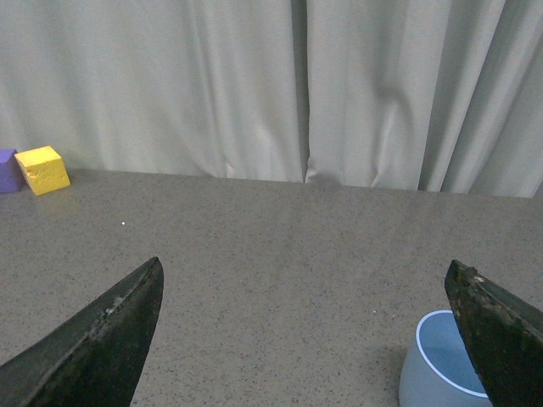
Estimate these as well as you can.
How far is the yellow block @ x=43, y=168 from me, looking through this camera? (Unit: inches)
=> Along the camera's viewing axis, the yellow block @ x=43, y=168 is 22.9in out.
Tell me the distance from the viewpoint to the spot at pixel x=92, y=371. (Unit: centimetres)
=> Looking through the camera, the spot at pixel x=92, y=371 is about 6.4cm away.
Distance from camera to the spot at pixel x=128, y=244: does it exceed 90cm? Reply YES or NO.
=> NO
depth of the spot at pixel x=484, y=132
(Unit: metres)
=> The spot at pixel x=484, y=132 sits 0.618m from the camera.
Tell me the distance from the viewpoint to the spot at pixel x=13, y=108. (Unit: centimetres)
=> The spot at pixel x=13, y=108 sits 60.1cm from the camera.
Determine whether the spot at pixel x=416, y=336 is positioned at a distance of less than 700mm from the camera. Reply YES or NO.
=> YES
